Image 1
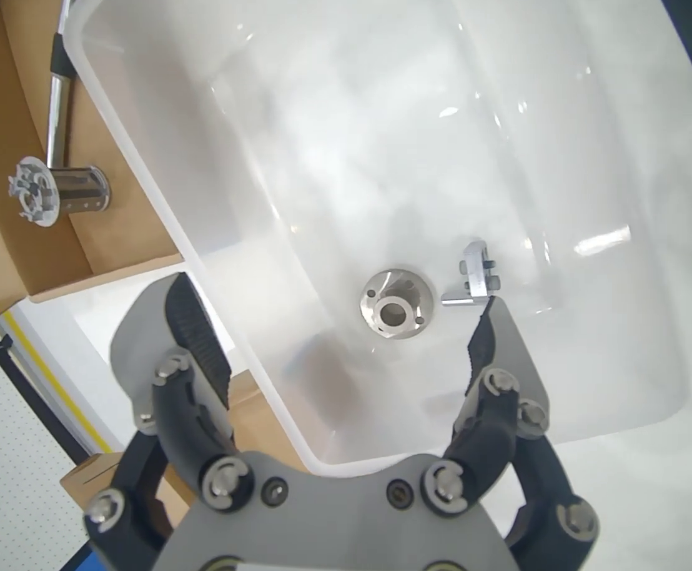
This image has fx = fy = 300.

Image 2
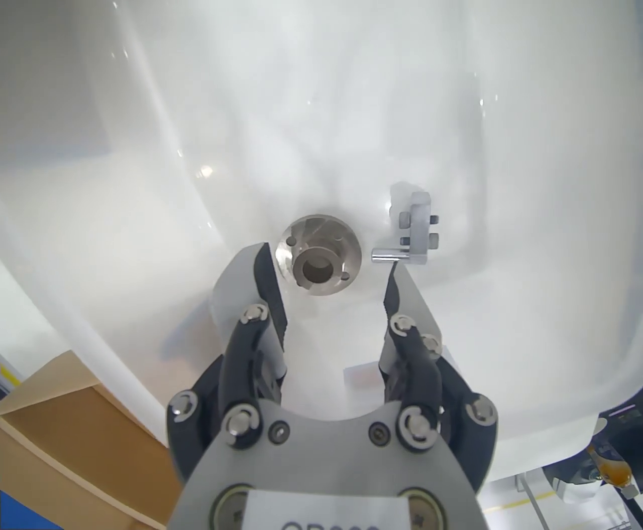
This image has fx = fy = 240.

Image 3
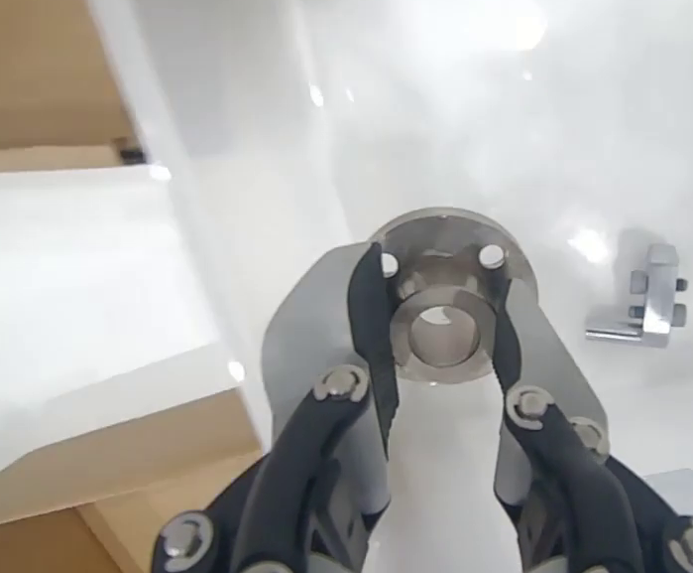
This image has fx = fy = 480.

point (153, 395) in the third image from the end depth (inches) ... 3
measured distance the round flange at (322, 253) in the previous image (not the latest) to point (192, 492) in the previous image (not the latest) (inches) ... 5
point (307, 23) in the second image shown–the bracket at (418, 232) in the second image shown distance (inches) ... 5
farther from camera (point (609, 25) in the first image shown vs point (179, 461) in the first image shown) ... point (609, 25) in the first image shown
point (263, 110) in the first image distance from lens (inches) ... 8
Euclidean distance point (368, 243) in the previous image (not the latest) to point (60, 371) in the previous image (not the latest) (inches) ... 11
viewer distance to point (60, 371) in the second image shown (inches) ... 7
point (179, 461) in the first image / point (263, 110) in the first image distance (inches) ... 9
